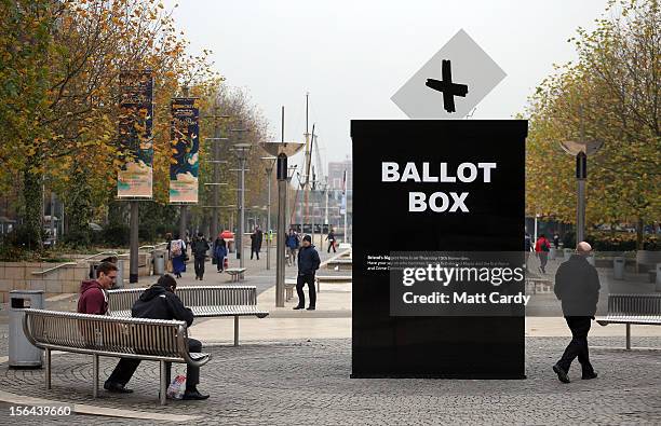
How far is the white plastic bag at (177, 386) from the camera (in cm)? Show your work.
Edge pixels: (178, 374), (178, 399)
Real span ≈ 26.4 cm
Span in pixels = 399 − 374 = 25 px
Focal length ≈ 1220 px
Distance from the camera = focal length × real span ÷ span in pixels = 1220 × 26.4 ÷ 25 = 1288.3 cm
